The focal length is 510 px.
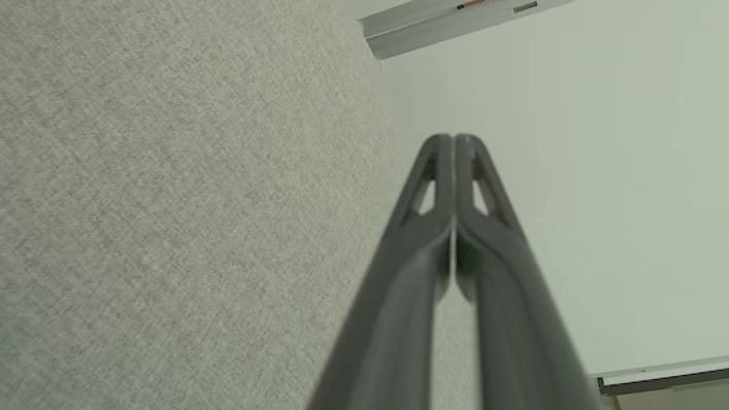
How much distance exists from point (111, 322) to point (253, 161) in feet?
0.311

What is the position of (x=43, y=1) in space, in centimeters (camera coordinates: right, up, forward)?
(-10.8, 6.8, 17.2)

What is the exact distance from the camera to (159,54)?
210 millimetres

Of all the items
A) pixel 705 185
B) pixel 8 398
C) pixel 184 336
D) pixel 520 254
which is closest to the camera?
pixel 520 254

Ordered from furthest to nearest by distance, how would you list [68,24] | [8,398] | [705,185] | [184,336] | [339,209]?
1. [705,185]
2. [339,209]
3. [184,336]
4. [68,24]
5. [8,398]

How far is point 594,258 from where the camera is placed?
0.945m

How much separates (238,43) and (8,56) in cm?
11.0

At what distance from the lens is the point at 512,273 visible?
0.068 metres

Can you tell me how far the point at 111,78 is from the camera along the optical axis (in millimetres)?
190

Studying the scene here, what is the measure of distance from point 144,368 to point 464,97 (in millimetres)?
677

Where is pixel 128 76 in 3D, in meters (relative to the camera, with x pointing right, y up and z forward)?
(-0.089, 0.049, 0.196)

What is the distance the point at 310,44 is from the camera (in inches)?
12.58

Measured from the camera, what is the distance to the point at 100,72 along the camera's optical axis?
187mm

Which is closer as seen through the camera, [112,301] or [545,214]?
[112,301]

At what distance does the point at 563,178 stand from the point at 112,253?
0.786m

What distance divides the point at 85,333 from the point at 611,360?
1.197 metres

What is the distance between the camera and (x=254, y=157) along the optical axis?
0.251 meters

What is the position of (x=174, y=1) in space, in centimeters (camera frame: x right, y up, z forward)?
(-8.4, 9.0, 22.2)

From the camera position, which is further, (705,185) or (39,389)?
(705,185)

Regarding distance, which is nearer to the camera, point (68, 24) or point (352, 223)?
point (68, 24)

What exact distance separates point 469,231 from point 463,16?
69.5 cm

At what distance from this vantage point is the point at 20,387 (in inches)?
6.19

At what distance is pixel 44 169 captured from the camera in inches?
6.59
